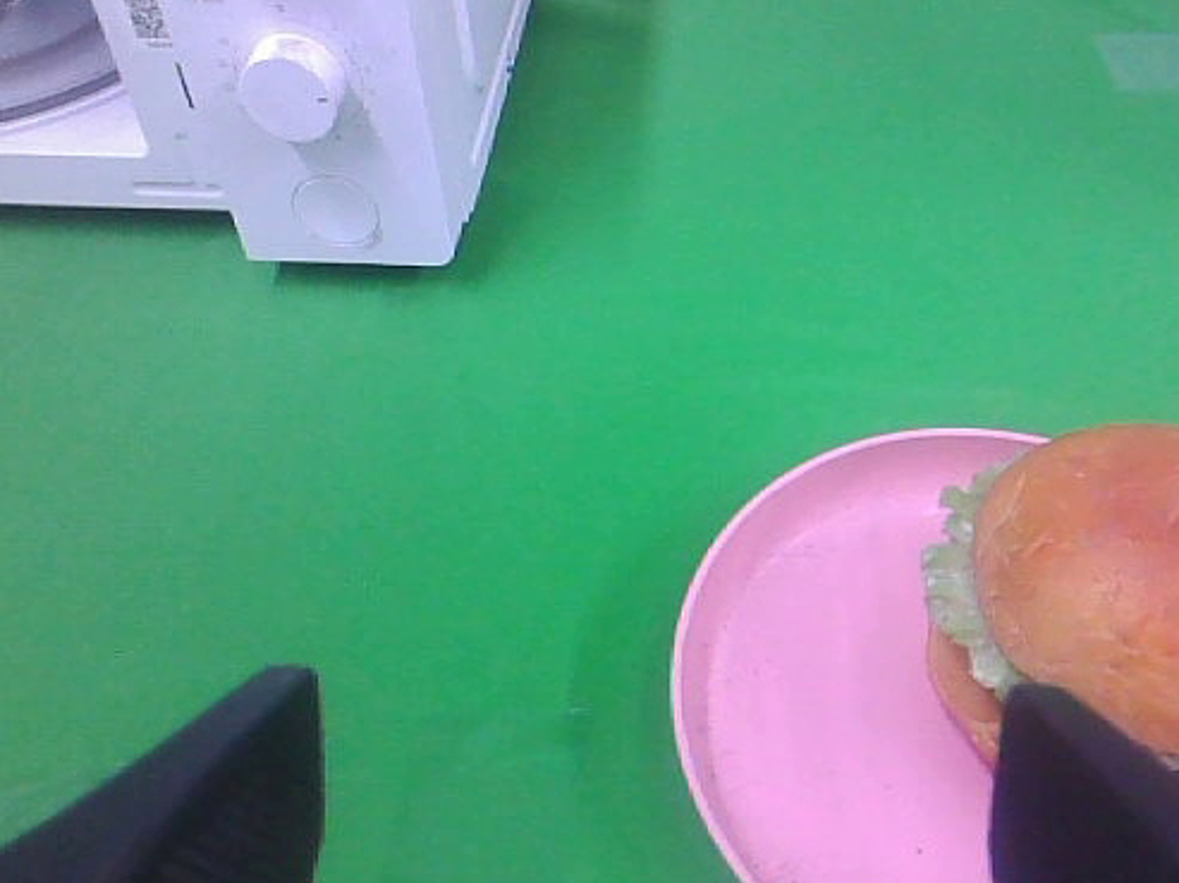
**Question:** When painting this scene from back to front, would the round button located at column 331, row 204 be painted after the burger located at column 1139, row 568?
(A) no
(B) yes
**Answer:** (A)

**Question:** Sweeping upward from the bottom border of the picture, would the white dial located at column 295, row 77 be reached before the burger located at column 1139, row 568?
(A) yes
(B) no
**Answer:** (B)

**Question:** If fog creeps into the image from the bottom edge, which of the round button located at column 331, row 204 or the burger located at column 1139, row 568 is swallowed first?
(A) the round button
(B) the burger
**Answer:** (B)

**Question:** Which side of the round button located at column 331, row 204 needs a block so the burger located at column 1139, row 568 can't slide sideways into it, left or right, from the camera's view?
(A) left
(B) right
**Answer:** (B)

**Question:** Of the statements the burger located at column 1139, row 568 is nearer or the round button located at column 331, row 204 is nearer, regarding closeness to the lens, which one holds?
(A) the burger is nearer
(B) the round button is nearer
**Answer:** (A)

